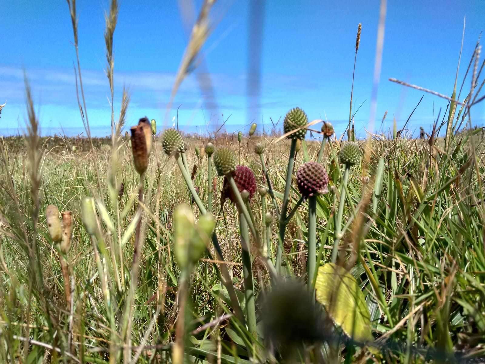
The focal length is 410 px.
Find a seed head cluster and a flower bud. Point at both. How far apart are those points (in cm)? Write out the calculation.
Seed head cluster: at (241, 183), depth: about 27.9 cm
Flower bud: at (89, 215), depth: about 22.2 cm
Difference in the image plane: about 8.4 cm
Depth difference = 27.9 - 22.2 = 5.7 cm
Distance = sqrt(difference in the image plane^2 + depth difference^2) = sqrt(8.4^2 + 5.7^2) = 10.2 cm
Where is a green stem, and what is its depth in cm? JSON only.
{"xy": [215, 242], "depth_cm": 26.5}
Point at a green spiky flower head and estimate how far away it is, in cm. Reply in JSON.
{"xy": [295, 123], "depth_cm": 27.1}
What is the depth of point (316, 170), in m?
0.248
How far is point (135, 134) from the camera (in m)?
0.205
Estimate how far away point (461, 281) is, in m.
0.253
